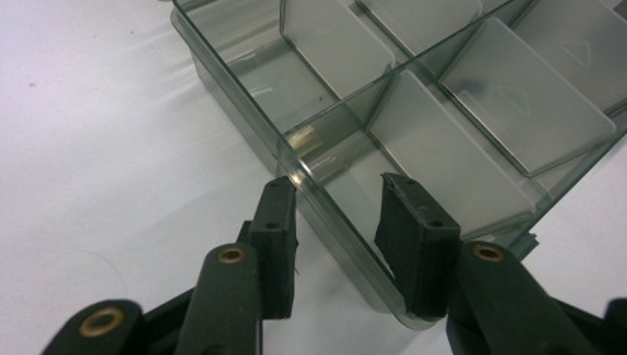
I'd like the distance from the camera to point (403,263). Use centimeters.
7.8 cm
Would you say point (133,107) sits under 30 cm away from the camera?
yes
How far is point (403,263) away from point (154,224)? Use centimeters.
9.1 cm
